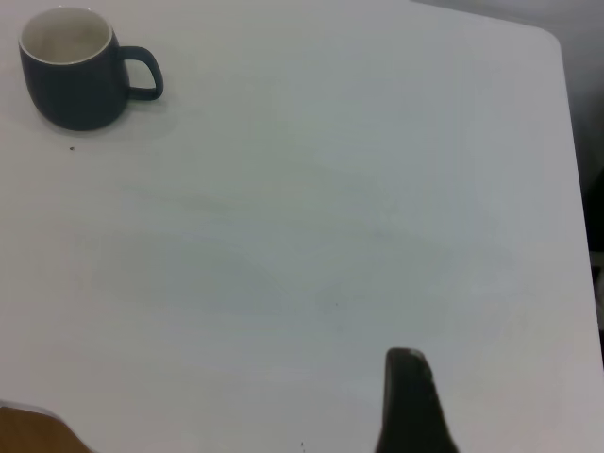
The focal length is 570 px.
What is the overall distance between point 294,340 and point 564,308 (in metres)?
0.254

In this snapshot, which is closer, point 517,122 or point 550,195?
point 550,195

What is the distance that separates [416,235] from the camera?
55.8 cm

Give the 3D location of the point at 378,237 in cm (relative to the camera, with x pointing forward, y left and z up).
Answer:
(55.2, -7.9, -0.6)

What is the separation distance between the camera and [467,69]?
0.682 meters

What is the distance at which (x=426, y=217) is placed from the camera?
0.569 metres

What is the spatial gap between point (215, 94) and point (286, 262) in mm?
214

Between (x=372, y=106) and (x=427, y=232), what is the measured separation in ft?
0.542

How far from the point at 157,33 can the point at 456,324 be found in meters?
0.453

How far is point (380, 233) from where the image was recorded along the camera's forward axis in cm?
55.4

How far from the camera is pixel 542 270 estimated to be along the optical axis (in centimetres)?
55.3

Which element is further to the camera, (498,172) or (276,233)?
(498,172)

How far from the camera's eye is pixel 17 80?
1.969 ft

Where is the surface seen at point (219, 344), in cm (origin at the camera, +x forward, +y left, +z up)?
(48.2, 6.5, -9.5)

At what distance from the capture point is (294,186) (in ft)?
1.875

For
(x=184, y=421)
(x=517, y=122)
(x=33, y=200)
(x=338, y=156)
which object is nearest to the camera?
(x=184, y=421)

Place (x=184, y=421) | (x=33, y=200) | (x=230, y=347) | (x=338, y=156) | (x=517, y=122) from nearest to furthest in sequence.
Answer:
(x=184, y=421) → (x=230, y=347) → (x=33, y=200) → (x=338, y=156) → (x=517, y=122)

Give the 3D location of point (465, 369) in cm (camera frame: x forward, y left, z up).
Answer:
(49.5, -14.5, -11.8)

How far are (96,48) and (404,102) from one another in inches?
12.81

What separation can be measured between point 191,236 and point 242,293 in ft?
0.245

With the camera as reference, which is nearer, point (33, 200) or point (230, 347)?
point (230, 347)

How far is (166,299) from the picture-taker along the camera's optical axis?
1.633ft

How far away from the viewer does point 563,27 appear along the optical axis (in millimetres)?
755
